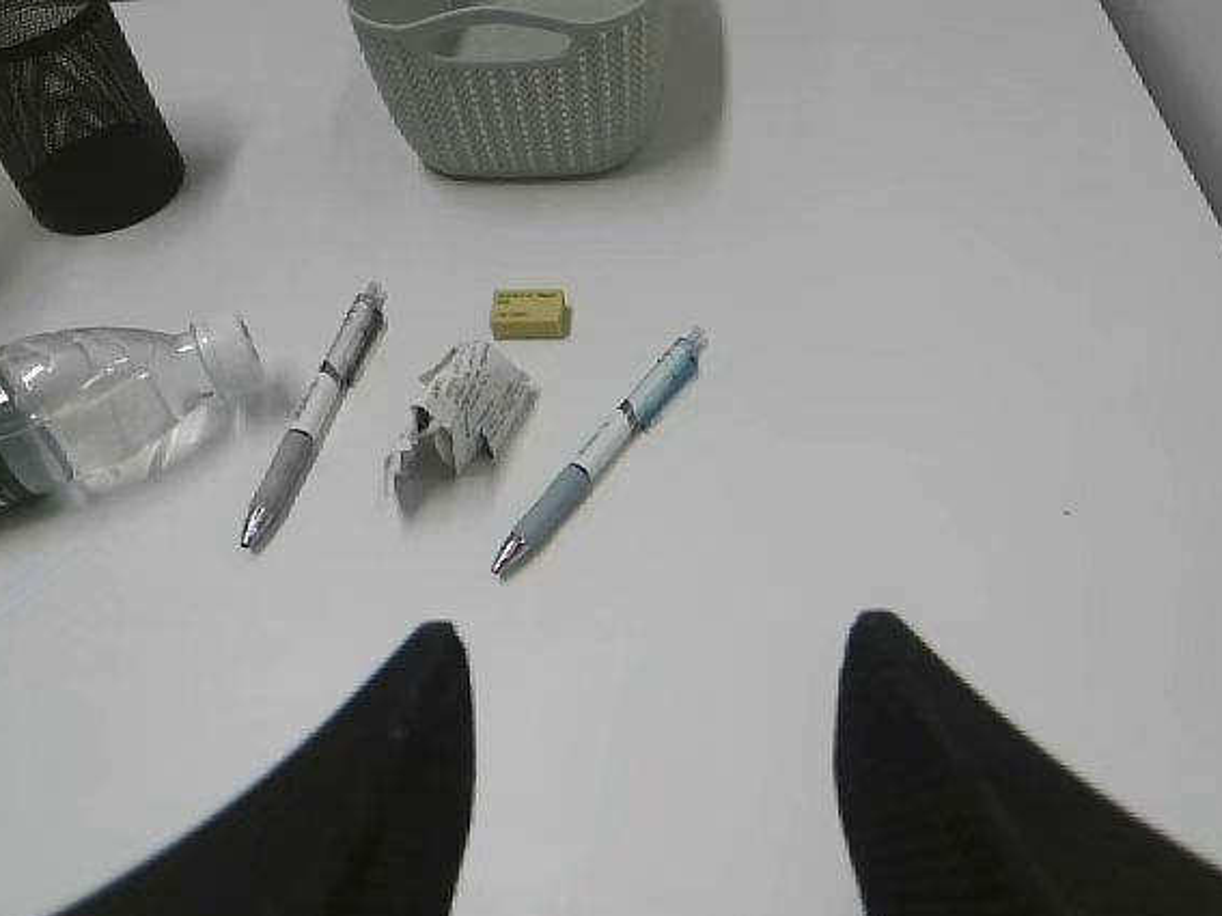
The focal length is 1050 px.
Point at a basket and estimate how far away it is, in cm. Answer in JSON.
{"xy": [526, 87], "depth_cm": 48.2}
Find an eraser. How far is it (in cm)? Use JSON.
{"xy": [522, 313], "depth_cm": 46.7}
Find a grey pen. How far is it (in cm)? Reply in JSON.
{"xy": [365, 324], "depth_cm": 47.1}
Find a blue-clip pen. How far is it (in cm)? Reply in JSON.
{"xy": [675, 367], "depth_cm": 44.5}
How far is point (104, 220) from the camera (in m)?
0.526
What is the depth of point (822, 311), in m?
0.472
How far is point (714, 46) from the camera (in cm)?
60.3
